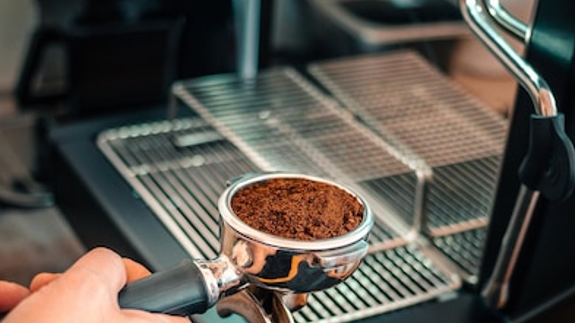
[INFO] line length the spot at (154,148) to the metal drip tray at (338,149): 11.5 cm.
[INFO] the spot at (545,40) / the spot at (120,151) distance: 30.2 cm.
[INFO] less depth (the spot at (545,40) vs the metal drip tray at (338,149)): The spot at (545,40).
